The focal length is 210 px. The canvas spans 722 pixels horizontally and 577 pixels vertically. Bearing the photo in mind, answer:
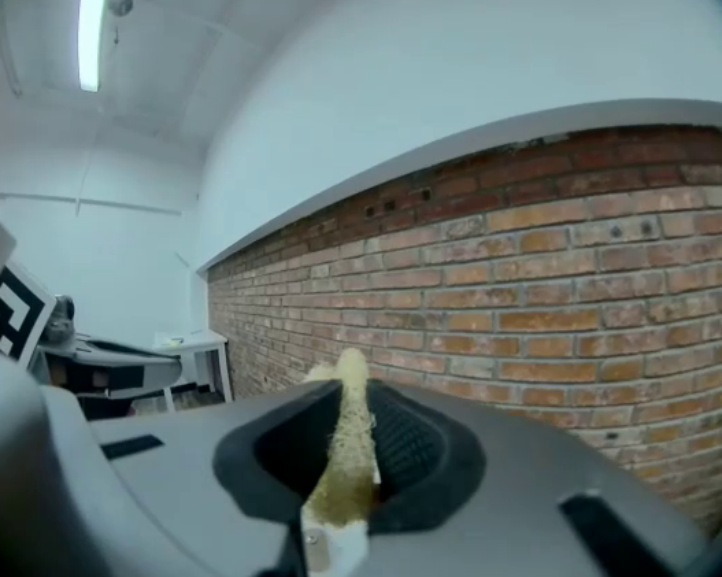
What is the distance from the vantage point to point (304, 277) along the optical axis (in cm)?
86.3

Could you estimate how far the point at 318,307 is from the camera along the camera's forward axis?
80.7 cm

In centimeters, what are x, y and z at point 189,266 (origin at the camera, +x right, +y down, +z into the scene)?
(-194.3, -22.6, 194.2)

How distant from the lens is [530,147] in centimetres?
35.3

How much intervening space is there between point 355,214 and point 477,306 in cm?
47.9

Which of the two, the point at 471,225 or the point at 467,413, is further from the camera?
the point at 471,225

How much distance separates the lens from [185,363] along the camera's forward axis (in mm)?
1882

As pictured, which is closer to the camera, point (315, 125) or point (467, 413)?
point (467, 413)

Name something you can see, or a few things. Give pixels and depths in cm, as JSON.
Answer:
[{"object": "yellow sponge", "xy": [347, 450], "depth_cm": 9.4}]

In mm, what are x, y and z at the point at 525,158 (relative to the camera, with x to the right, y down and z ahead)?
(395, -304, 366)

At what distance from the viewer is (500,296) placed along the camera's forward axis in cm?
42.8

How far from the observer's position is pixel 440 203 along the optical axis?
0.508 meters

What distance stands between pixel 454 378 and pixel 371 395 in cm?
48.7

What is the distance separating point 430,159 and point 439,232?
0.609 ft

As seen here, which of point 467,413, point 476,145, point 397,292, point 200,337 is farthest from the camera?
point 200,337

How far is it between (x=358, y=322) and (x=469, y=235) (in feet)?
1.404

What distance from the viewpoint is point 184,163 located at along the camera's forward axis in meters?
1.824

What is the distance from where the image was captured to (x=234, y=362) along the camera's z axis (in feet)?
4.770
